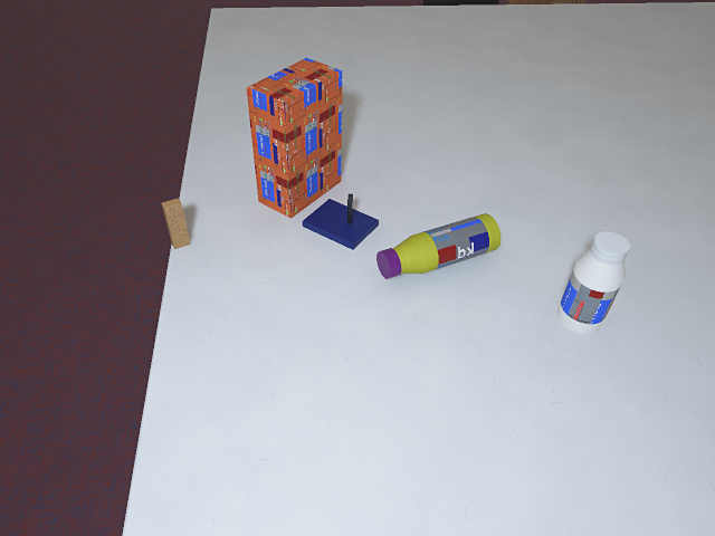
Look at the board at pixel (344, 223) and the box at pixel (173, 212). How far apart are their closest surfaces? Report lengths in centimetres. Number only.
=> 12.6
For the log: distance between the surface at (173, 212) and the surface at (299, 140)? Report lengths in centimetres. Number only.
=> 15.4
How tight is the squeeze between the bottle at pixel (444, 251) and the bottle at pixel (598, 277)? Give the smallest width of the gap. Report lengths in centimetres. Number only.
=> 8.8
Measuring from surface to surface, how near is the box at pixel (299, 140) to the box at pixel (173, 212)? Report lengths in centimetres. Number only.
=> 10.0
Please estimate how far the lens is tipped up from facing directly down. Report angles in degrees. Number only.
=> 47
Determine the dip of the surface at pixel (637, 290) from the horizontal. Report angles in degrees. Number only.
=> 0
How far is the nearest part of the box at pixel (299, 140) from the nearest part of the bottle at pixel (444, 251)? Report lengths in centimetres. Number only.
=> 12.9
